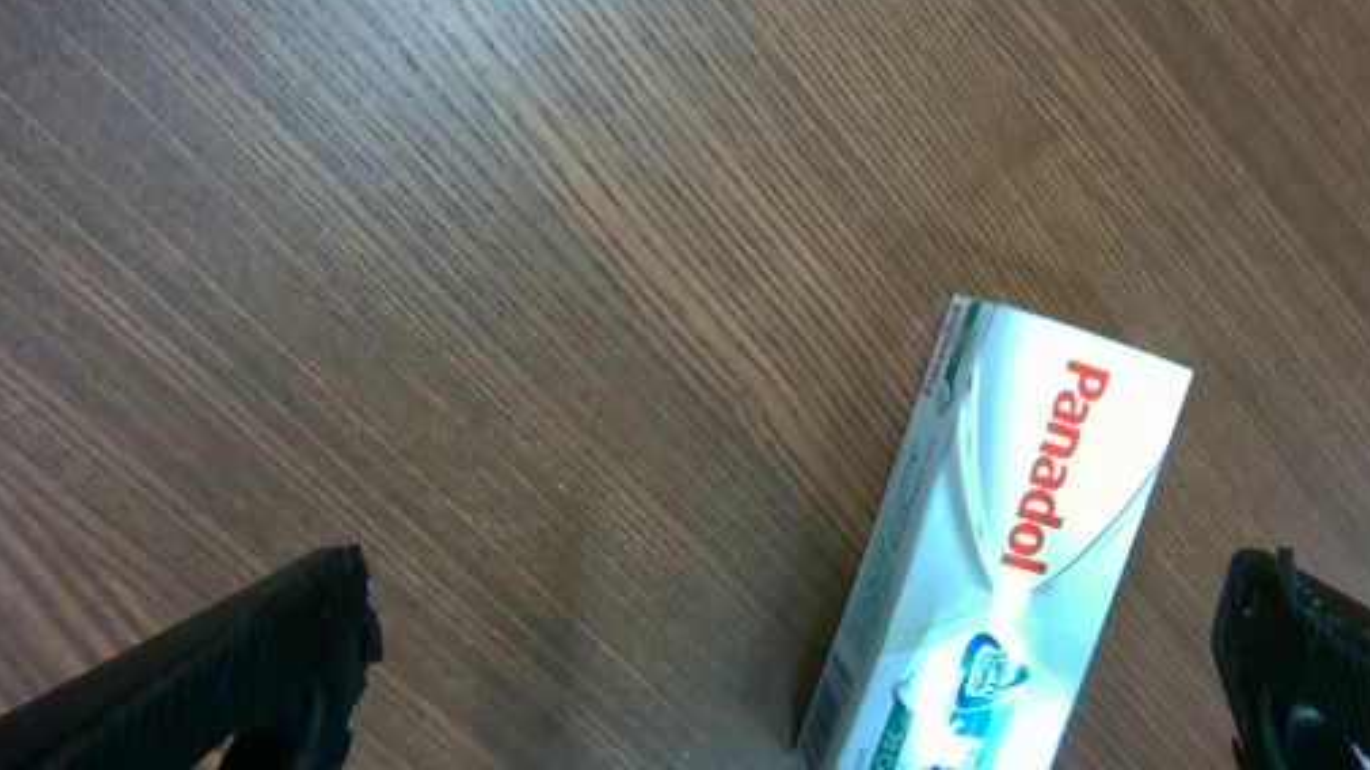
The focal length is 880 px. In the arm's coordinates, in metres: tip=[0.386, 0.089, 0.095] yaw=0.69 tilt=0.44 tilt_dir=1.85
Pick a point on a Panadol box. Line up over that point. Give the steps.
Panadol box: at (1032, 554)
Where the gripper would land: (709, 404)
Error right in the image ≈ 0.068 m
Error up in the image ≈ -0.030 m
Image right, in the arm's axes = (cos(yaw), sin(yaw)) = (cos(0.69), sin(0.69)) = (0.771, 0.637)
Image up, in the arm's axes = (-sin(yaw), cos(yaw)) = (-0.637, 0.771)
Move = error right × image right + error up × image up = 0.068 × (0.771, 0.637) + (-0.030) × (-0.637, 0.771) = (0.072, 0.020) m
Target = tip + move = (0.386, 0.089) + (0.072, 0.020) = (0.458, 0.109) m
Distance to move = √(0.072² + 0.020²) = 0.075 m
Lined up already (within 0.02 m)? 0.075 ≥ 0.02, so no
